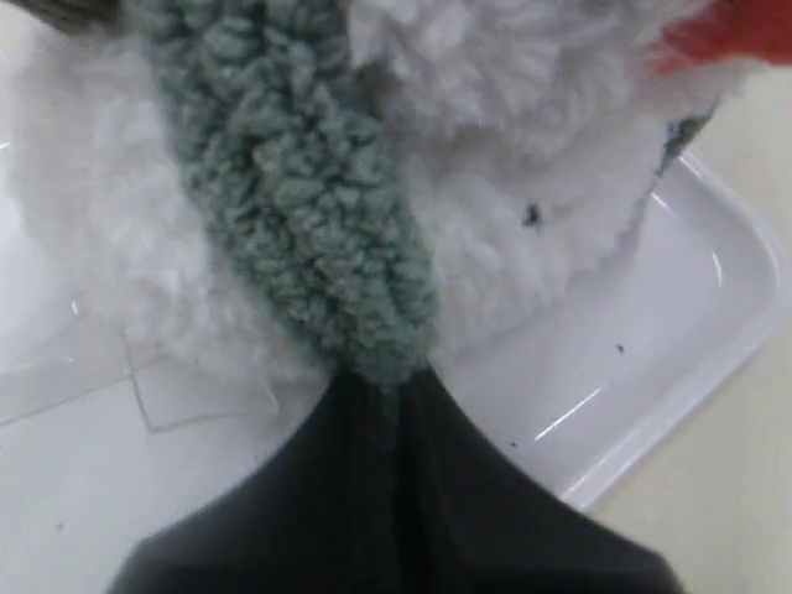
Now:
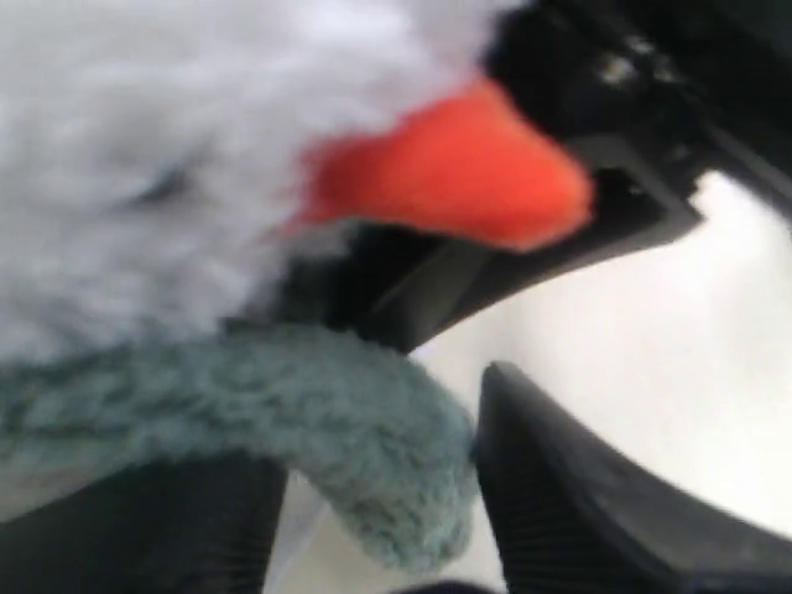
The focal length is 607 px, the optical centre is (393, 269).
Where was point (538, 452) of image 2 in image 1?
on the gripper
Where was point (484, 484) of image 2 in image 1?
on the gripper
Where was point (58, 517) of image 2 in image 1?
on the gripper
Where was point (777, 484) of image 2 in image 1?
out of view
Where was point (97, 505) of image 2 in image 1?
on the gripper
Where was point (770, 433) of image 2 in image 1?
out of view
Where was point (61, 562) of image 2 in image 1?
on the gripper
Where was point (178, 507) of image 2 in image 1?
on the gripper
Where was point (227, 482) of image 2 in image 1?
on the gripper
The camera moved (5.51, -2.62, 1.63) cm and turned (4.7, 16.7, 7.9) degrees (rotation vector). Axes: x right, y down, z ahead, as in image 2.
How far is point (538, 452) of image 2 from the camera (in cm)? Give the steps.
Same point in image 1: it moves with the camera, so can't triangulate
Depth ≈ 8.3 cm
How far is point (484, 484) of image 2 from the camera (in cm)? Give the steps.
Same point in image 1: it moves with the camera, so can't triangulate
Depth ≈ 11.2 cm
